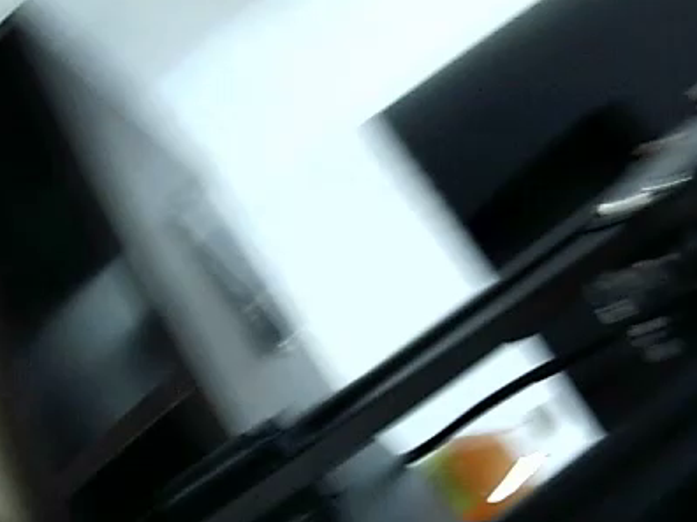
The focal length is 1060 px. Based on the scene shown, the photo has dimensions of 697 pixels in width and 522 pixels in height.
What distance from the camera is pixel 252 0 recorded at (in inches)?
24.80

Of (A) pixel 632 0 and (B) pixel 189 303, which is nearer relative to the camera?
(B) pixel 189 303

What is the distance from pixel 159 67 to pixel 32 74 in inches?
5.14

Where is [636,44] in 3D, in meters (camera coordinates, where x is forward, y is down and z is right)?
(0.570, -0.127, 0.166)

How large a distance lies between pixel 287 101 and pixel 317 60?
0.104 feet

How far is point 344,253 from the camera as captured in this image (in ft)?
2.177

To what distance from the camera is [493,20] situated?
631 mm

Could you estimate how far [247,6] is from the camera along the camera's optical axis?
63.0cm

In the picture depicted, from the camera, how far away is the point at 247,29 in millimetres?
635

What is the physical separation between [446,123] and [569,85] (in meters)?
0.076

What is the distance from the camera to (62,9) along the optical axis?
0.536 metres

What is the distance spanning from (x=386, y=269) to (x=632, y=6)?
23.0 centimetres

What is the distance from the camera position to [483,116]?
0.594 m

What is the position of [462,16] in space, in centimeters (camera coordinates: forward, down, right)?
(63.2, -15.3, 7.1)

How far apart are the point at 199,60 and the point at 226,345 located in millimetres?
259

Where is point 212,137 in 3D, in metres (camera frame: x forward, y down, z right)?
(0.650, -0.078, -0.085)

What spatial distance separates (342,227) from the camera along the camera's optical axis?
0.660 meters

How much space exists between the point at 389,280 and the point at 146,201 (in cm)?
21.8

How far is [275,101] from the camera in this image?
2.119 feet
